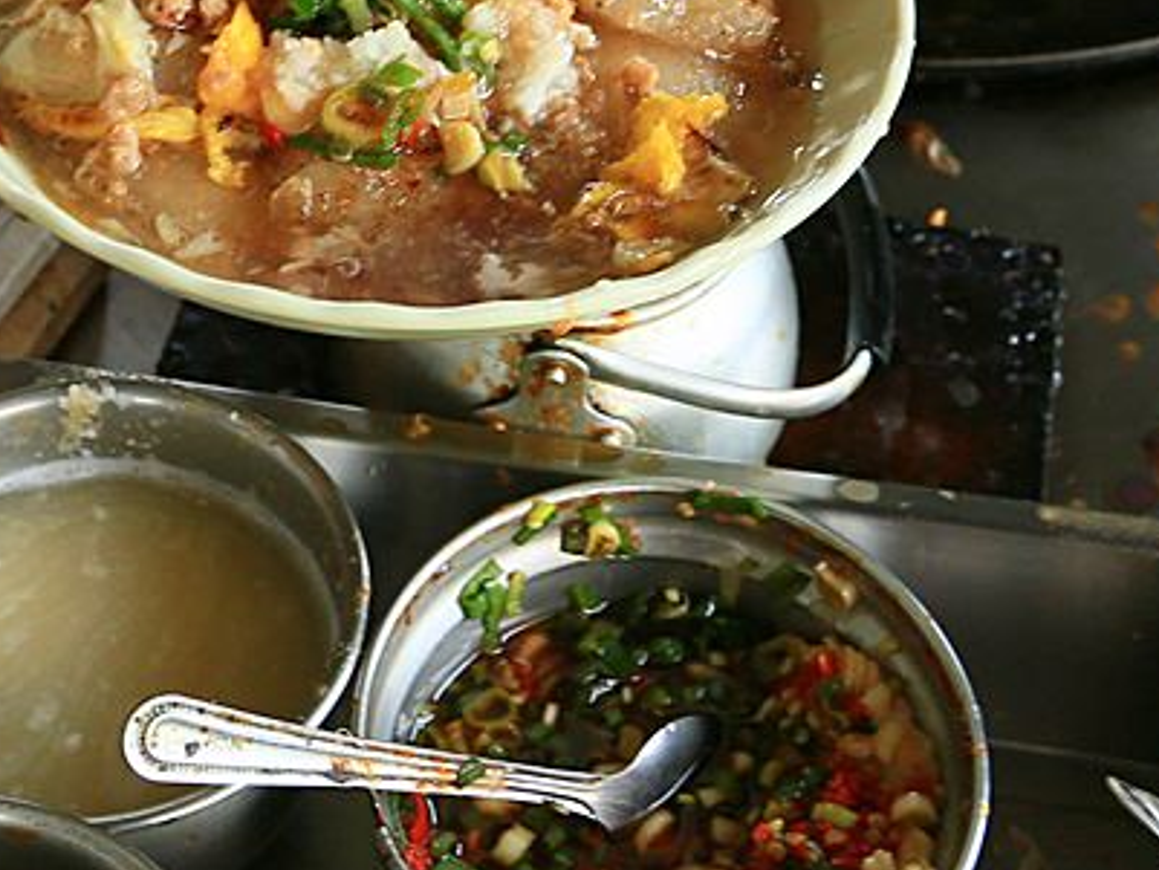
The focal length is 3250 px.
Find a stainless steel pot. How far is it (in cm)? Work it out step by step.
Location: (657, 359)
Opposite edges: (348, 397), (894, 319)
Size in pixels = sqrt((894 - 348)^2 + (397 - 319)^2) = 552 px
Actual size ≈ 10.3 cm
Depth = focal length * actual size / size in pixels = 3250 * 10.3 / 552 = 60.6 cm
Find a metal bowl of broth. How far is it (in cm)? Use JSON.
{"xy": [91, 599], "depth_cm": 59.1}
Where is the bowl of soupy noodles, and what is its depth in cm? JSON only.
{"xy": [406, 13], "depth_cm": 58.1}
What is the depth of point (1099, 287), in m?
0.709
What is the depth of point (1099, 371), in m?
0.691
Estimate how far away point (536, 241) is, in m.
0.569
